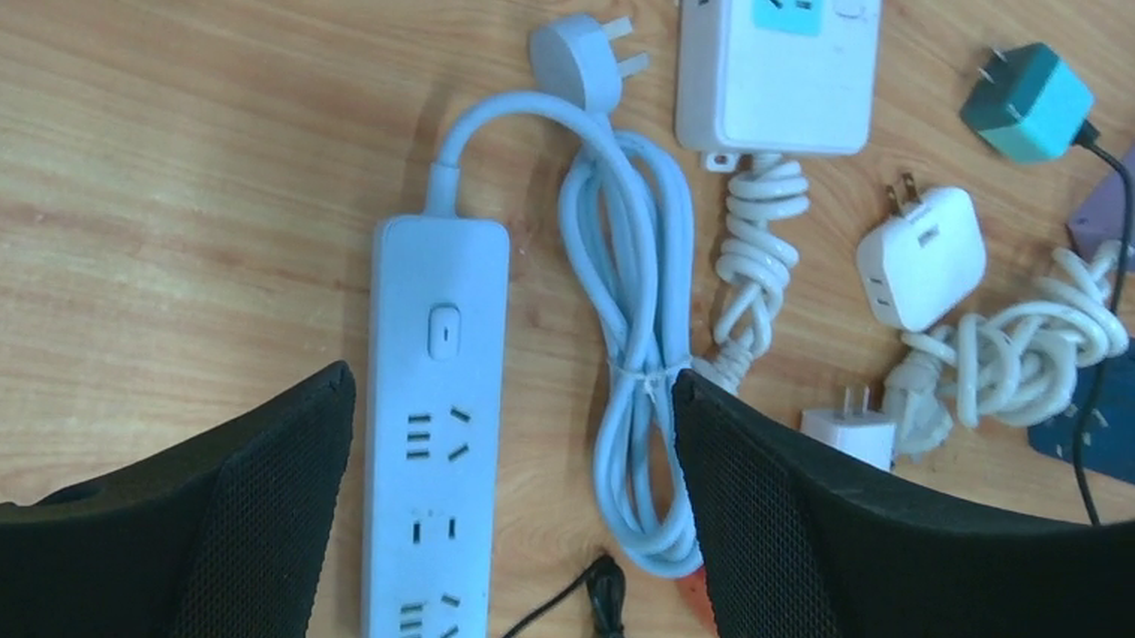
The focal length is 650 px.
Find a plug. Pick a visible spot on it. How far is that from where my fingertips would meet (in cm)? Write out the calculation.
Where the fingertips would meet: at (508, 372), depth ≈ 14.9 cm
Plug: at (1026, 108), depth ≈ 30.4 cm
Forward = object depth − fingertip depth = 30.4 − 14.9 = 15.5 cm
Right of the fingertips ≈ 24.6 cm
Down from the fingertips ≈ -10.6 cm
Distance = √(forward² + right² + down²) = √(15.5² + 24.6² + (-10.6)²) = 30.9 cm
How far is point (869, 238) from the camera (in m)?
0.309
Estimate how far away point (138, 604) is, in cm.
6.4
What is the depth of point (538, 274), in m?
0.255
